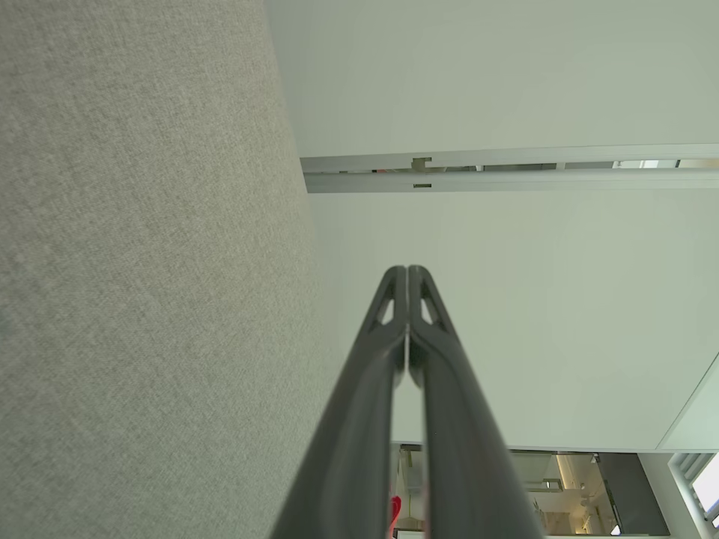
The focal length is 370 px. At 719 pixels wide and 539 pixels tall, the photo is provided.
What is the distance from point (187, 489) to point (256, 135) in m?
0.245

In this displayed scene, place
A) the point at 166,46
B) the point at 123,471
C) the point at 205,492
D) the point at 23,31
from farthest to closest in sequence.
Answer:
the point at 205,492 → the point at 166,46 → the point at 123,471 → the point at 23,31

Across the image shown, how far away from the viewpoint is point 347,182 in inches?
28.36

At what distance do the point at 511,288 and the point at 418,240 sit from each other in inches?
9.51

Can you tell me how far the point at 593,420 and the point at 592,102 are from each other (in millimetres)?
908

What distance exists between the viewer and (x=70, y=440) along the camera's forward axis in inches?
6.07

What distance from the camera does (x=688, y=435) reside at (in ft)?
3.176

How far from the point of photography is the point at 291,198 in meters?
0.358

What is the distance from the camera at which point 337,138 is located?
668mm

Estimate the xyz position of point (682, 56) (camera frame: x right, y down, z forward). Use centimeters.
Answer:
(49.1, -32.6, 48.1)

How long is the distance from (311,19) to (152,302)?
1.808ft

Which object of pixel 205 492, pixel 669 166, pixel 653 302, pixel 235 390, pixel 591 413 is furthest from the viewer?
pixel 591 413

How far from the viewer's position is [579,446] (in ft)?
3.573

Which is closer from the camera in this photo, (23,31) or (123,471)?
(23,31)

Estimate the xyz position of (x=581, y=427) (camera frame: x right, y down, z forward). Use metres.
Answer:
(0.668, 0.479, 1.038)

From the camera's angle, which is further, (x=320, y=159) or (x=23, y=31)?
(x=320, y=159)

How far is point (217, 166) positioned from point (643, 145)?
68.0 centimetres

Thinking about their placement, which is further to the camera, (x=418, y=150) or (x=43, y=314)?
(x=418, y=150)

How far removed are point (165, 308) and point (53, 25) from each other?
0.130 meters

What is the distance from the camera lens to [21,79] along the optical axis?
13.2 cm

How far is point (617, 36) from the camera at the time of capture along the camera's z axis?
1.600 ft

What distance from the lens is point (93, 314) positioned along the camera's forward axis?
0.163 m

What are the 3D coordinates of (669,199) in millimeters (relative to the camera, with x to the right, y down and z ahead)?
(575, -130, 607)
